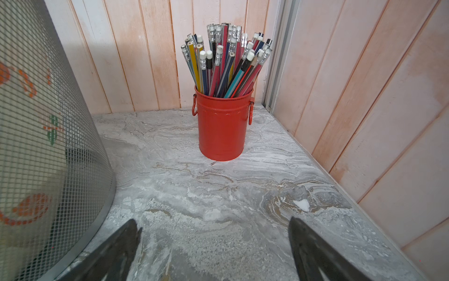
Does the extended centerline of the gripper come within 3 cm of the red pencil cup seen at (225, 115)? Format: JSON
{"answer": true}

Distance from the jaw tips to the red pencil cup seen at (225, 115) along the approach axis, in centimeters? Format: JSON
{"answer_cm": 16.9}

